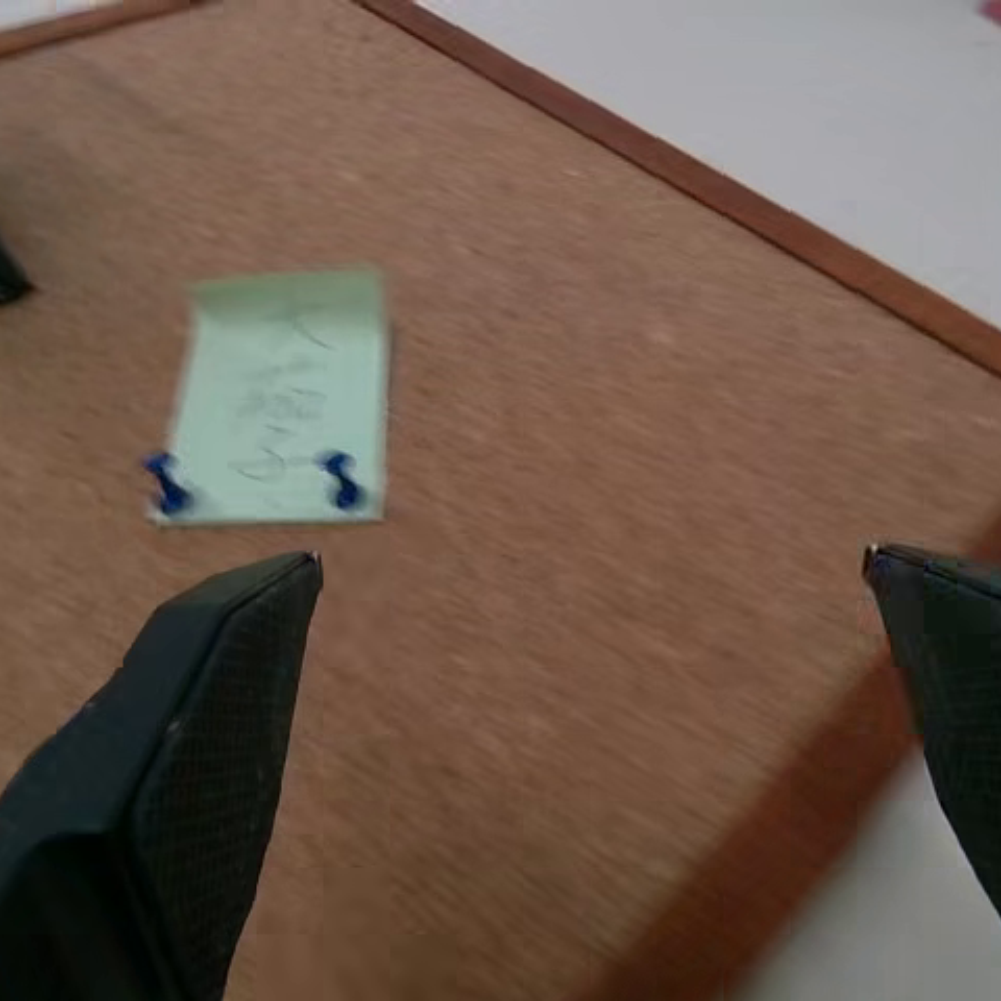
[request] Considering only width, is the pale green square paper note narrow enough to pass between fingers opened to 3.3 inches? Answer yes or no.
[reply] yes
[request] Should the pale green square paper note be moved right or left so that it lands in the horizontal middle of the photo?
[reply] right
